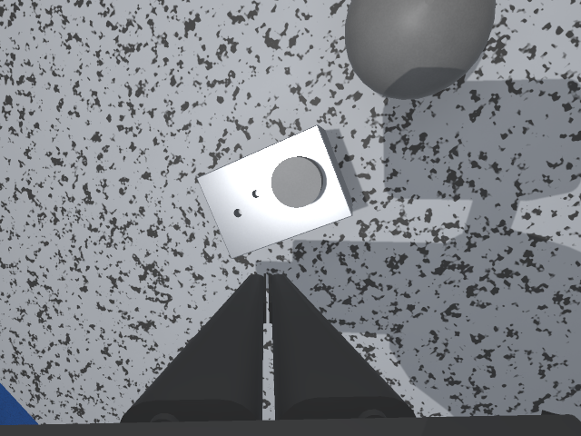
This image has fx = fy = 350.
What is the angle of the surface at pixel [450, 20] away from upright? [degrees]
67
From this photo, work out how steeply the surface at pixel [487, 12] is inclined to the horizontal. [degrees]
50
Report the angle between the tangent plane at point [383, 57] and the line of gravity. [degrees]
42
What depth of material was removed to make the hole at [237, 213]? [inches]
0.3
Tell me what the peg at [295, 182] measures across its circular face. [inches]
0.9
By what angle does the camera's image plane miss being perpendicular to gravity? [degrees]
14
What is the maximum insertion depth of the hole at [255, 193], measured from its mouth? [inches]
0.2
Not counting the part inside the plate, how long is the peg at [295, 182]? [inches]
0.5
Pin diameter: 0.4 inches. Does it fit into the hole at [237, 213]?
no
